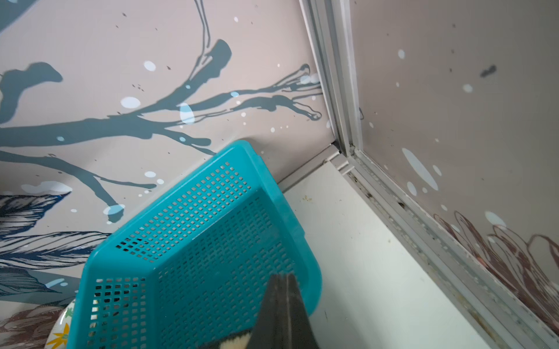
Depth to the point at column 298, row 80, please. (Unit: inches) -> 12.2
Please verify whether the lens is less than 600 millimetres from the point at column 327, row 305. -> yes
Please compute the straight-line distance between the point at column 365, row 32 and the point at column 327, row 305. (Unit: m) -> 0.316
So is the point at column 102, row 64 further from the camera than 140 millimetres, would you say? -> yes
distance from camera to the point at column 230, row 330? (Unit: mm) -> 296
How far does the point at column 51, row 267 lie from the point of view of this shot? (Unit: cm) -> 34.2
